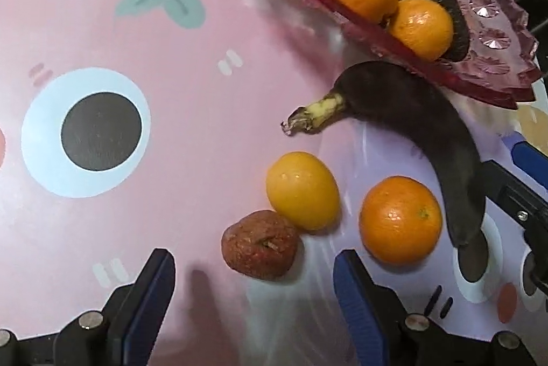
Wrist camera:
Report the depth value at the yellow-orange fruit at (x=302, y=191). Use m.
About 0.141 m from the camera.
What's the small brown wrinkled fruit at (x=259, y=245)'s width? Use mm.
I'd estimate 32 mm.
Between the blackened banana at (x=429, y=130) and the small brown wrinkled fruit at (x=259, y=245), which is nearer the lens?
The small brown wrinkled fruit is the nearer one.
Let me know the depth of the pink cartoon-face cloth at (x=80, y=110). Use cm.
The camera is 15.0 cm from the pink cartoon-face cloth at (x=80, y=110).
